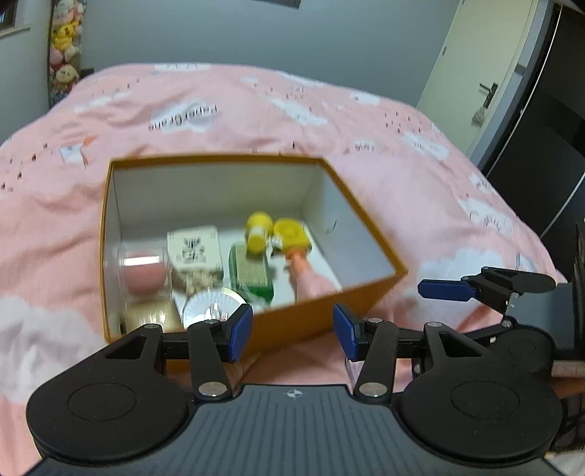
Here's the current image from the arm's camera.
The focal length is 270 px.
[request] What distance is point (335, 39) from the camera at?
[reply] Around 170.8 cm
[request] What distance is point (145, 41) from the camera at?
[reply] Around 132.6 cm
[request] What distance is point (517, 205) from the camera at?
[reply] Around 158.5 cm
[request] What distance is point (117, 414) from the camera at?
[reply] Around 4.3 cm
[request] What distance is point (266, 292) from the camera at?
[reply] Around 32.1 cm
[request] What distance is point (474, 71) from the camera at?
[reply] Around 159.8 cm
